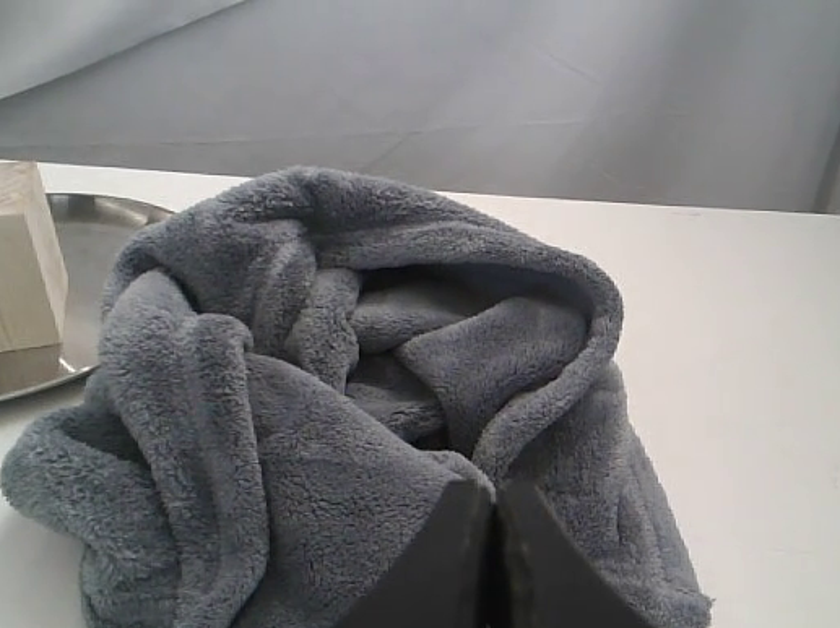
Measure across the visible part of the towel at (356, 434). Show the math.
Actual span ≈ 25.6 cm
Edge pixels: (15, 506), (621, 379)
Span in the image = √((621 - 15)² + (506 - 379)²) = 619 px
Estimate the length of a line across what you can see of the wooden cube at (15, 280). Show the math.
Actual span ≈ 11.2 cm
Edge pixels: (15, 163), (15, 349)
Span in the image = 349 - 163 = 186 px
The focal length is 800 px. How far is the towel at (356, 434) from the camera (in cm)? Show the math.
Depth = focal length × actual span / span in the image = 800 × 25.6 / 619 = 33.1 cm
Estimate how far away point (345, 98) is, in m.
1.167
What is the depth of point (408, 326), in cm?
37.3
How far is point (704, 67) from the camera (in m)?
1.104
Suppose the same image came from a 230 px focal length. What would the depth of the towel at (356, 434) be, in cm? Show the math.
Depth = focal length × actual span / span in the image = 230 × 25.6 / 619 = 9.5 cm
